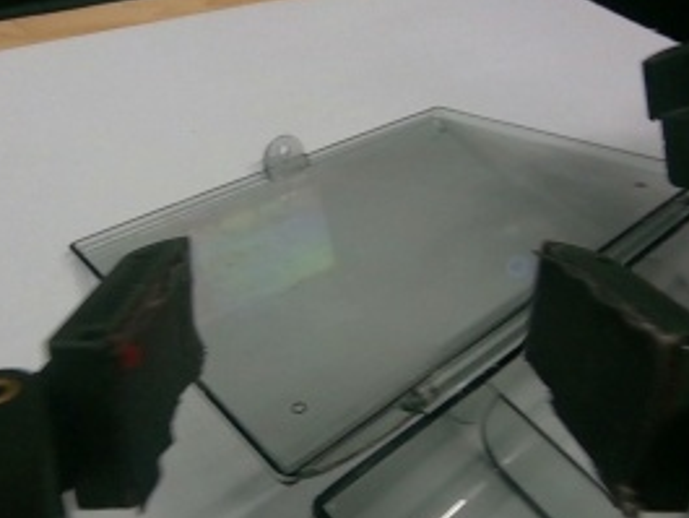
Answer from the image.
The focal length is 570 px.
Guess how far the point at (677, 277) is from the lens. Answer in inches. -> It's 9 in away.
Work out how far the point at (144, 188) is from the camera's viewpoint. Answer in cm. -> Close to 22 cm.
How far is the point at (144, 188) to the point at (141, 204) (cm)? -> approx 1 cm
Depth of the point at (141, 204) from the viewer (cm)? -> It's roughly 21 cm from the lens.
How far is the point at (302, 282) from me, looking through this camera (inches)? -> Depth: 8 in.
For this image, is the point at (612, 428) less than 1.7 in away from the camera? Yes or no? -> no
